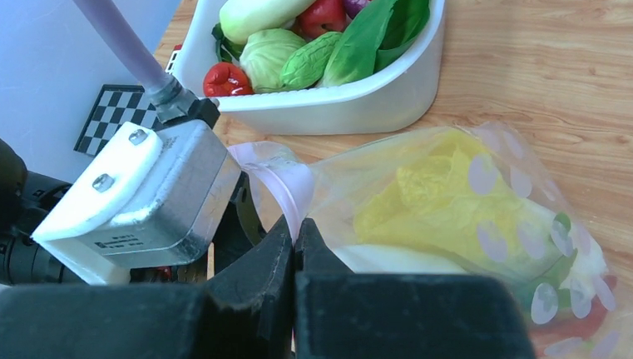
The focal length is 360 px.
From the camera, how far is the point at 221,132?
2.007 ft

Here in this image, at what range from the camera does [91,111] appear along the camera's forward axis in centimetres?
76.5

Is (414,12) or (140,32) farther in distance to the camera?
(140,32)

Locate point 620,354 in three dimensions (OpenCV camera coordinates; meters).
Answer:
(0.254, 0.146, 0.300)

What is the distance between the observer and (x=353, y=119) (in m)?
0.416

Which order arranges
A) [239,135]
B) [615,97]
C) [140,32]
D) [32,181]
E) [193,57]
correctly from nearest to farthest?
[32,181] < [615,97] < [193,57] < [239,135] < [140,32]

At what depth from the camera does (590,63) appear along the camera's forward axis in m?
0.388

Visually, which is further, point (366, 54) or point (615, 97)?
point (615, 97)

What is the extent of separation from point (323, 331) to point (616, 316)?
0.389 metres

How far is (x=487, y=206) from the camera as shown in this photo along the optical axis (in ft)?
0.892

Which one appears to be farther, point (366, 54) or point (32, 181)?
point (366, 54)

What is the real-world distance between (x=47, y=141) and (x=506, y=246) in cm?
83.4

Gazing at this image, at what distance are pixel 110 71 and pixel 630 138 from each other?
35.42 inches

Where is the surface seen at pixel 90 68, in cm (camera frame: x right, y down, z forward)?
(-48.1, -23.5, 74.5)

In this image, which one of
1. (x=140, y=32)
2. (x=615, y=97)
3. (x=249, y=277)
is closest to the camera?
(x=249, y=277)

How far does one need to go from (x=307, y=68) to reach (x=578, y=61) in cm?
30.1

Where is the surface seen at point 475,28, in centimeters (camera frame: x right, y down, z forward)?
(20.7, -19.6, 46.3)

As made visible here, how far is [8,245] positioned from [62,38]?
715 mm

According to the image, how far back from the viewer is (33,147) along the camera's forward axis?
0.697 meters

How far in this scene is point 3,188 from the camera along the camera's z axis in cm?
14.7

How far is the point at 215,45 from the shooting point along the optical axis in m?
0.514

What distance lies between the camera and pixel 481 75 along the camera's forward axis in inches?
17.26

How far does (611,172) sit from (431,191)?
0.213 m
